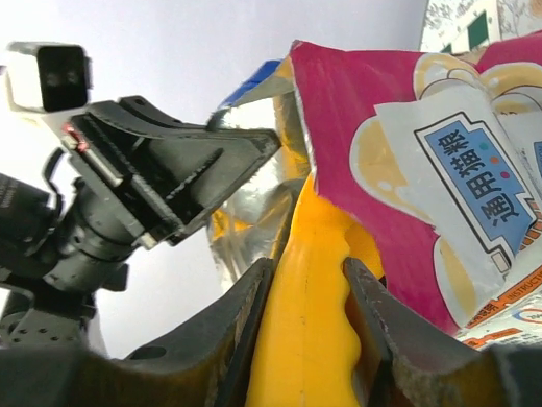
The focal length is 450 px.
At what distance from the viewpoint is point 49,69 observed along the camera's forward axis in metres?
0.30

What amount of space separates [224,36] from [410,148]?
59.4 centimetres

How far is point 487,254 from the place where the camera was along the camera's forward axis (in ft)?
0.57

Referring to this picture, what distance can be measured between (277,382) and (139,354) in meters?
0.02

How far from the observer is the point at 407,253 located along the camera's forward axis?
16.6cm

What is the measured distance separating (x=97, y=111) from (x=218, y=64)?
1.541 feet

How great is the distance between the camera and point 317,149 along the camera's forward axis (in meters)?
0.18

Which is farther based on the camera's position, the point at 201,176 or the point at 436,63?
the point at 201,176

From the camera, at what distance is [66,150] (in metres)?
0.29

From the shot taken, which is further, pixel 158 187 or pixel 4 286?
pixel 4 286

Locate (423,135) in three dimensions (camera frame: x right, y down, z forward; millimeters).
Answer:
(65, -29, 187)

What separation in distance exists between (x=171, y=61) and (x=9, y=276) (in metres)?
0.46

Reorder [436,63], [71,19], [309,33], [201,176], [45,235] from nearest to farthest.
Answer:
[436,63]
[201,176]
[45,235]
[71,19]
[309,33]

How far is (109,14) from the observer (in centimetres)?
68.0

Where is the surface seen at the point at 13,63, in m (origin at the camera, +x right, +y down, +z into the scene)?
(-0.161, -0.088, 0.297)

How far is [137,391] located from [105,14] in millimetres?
737

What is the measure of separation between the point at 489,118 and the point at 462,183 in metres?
0.04

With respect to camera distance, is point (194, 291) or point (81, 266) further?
point (194, 291)

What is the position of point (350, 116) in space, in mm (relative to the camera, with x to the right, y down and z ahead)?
(34, -36, 187)

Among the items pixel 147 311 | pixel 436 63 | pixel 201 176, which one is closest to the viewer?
pixel 436 63

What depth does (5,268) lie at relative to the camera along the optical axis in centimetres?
33.1

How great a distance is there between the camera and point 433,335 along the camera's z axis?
0.259ft

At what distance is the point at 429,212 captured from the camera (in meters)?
0.17
